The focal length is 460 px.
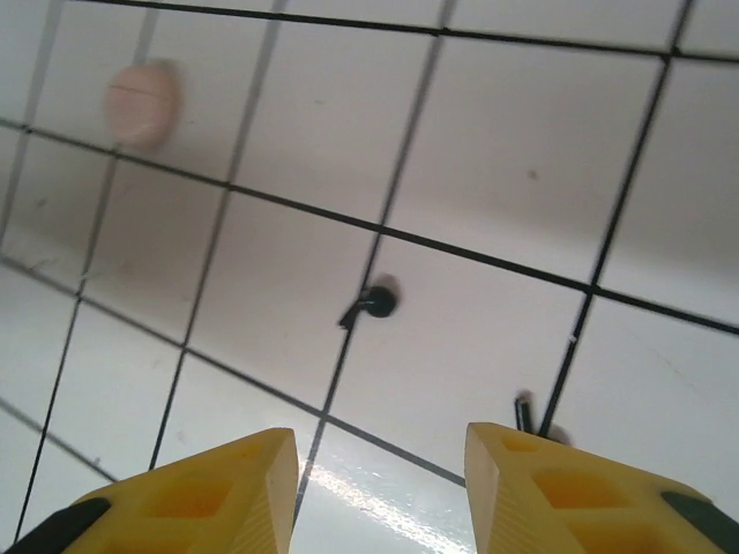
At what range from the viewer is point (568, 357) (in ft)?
0.633

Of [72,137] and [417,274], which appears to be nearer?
[417,274]

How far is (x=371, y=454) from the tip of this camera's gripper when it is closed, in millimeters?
141

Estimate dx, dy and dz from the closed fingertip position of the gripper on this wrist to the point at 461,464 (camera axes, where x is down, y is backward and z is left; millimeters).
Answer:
(49, -115, -40)

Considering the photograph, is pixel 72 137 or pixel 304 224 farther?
pixel 72 137

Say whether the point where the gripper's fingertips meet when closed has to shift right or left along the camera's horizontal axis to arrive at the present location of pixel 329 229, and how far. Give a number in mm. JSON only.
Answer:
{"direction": "left", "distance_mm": 23}

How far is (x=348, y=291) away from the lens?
0.765 feet

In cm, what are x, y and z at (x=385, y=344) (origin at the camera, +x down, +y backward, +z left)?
(3.1, -22.4, -0.8)

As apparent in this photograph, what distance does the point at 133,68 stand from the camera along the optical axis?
0.275 meters

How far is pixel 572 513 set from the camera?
0.058m

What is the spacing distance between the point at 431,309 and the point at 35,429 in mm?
301

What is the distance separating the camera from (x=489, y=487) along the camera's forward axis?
7.4 cm

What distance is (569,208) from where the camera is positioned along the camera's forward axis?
7.68 inches

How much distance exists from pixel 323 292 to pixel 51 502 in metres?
0.254

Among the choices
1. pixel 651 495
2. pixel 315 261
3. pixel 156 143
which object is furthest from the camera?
pixel 156 143

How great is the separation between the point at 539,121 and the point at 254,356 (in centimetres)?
18.6

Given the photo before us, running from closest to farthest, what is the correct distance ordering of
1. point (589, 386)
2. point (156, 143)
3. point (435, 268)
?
1. point (589, 386)
2. point (435, 268)
3. point (156, 143)

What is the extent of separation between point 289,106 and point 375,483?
0.667 feet

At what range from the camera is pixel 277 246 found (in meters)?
0.250

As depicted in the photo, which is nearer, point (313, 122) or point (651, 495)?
point (651, 495)

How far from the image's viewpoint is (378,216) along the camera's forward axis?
0.229m

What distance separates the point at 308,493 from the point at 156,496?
0.188 metres

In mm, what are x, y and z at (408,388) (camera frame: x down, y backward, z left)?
(51, -219, -19)

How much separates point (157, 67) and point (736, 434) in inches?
14.06

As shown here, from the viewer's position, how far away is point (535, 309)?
199mm

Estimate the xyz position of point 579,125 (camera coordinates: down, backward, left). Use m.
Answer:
(-0.068, -0.195, -0.090)

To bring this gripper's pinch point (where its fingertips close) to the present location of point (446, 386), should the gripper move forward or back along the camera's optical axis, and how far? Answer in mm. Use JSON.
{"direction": "forward", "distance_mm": 119}
